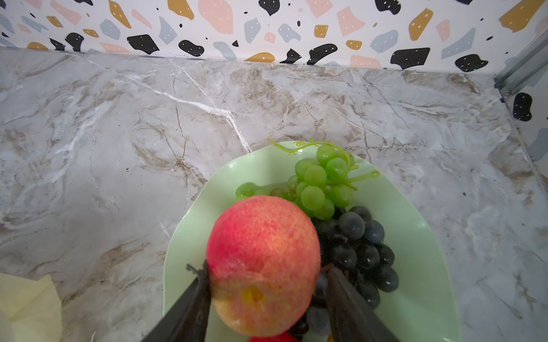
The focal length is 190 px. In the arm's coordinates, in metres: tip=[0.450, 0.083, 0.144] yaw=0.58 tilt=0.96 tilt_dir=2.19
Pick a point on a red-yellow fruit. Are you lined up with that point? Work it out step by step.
Red-yellow fruit: pixel (261, 251)
Going straight down, the gripper lands at: (271, 279)
Offset right in the image ≈ -0.003 m
Offset up in the image ≈ 0.009 m
Image right, in the arm's axes = (cos(yaw), sin(yaw)) = (cos(0.58), sin(0.58)) = (0.836, 0.548)
Image up, in the arm's axes = (-sin(yaw), cos(yaw)) = (-0.548, 0.836)
Move = offset right · image right + offset up · image up = -0.003 · (0.836, 0.548) + 0.009 · (-0.548, 0.836) = (-0.007, 0.006) m
Goal = tip + move = (0.450, 0.083) + (-0.007, 0.006) = (0.443, 0.089) m
Length of the move = √((-0.007)² + 0.006²) = 0.009 m
Lined up (within 0.02 m)? 0.009 < 0.02, so yes
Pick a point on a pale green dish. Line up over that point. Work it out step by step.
Pale green dish: pixel (415, 251)
Going straight down, the gripper lands at: (271, 279)
Offset right in the image ≈ 0.120 m
Offset up in the image ≈ 0.021 m
Image right, in the arm's axes = (cos(yaw), sin(yaw)) = (cos(0.58), sin(0.58)) = (0.836, 0.548)
Image up, in the arm's axes = (-sin(yaw), cos(yaw)) = (-0.548, 0.836)
Move = offset right · image right + offset up · image up = 0.120 · (0.836, 0.548) + 0.021 · (-0.548, 0.836) = (0.089, 0.083) m
Goal = tip + move = (0.450, 0.083) + (0.089, 0.083) = (0.539, 0.166) m
Length of the move = √(0.089² + 0.083²) = 0.122 m
Lined up before the move (within 0.02 m)? 0.122 ≥ 0.02, so no
